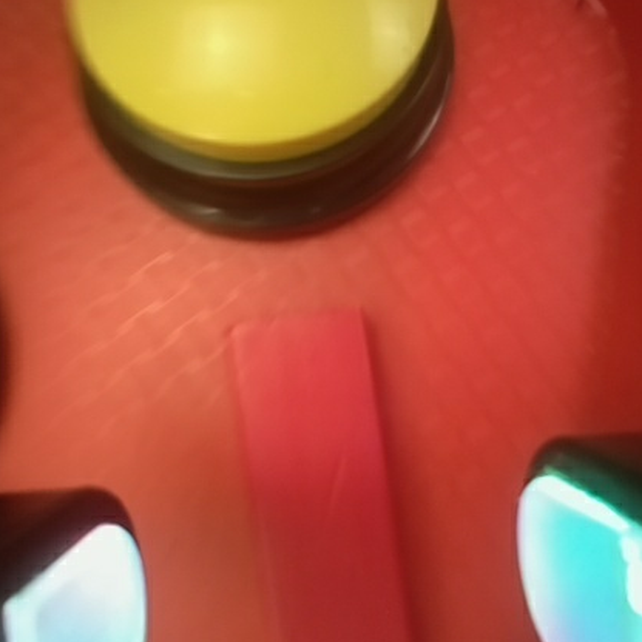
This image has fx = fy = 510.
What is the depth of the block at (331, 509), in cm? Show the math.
Actual size ~ 2.8 cm
Edges: (258, 521), (390, 500)
Size in the image = sqrt((390 - 258)**2 + (521 - 500)**2) = 134 px
Distance from the camera = focal length * actual size / size in the image = 510 * 2.8 / 134 = 10.7 cm
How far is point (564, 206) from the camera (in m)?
0.123
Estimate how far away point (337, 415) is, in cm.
10.8
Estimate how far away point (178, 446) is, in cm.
11.9
